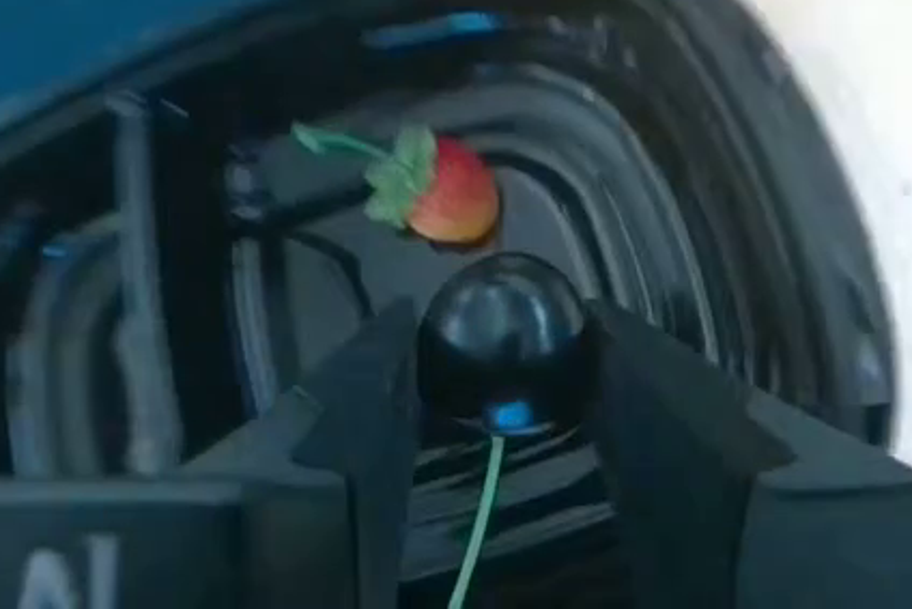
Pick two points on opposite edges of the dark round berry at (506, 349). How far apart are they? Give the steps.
Actual size ≈ 2.5 cm
Opposite edges: (506, 252), (506, 435)
Size in pixels = 435 - 252 = 183 px
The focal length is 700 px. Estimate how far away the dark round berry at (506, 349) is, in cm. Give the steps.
Depth = focal length × actual size / size in pixels = 700 × 2.5 / 183 = 9.6 cm
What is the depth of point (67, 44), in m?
0.224
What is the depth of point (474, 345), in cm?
9.3
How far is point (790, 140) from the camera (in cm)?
11.9
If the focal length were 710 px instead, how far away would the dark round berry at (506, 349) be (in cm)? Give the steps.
Depth = focal length × actual size / size in pixels = 710 × 2.5 / 183 = 9.7 cm
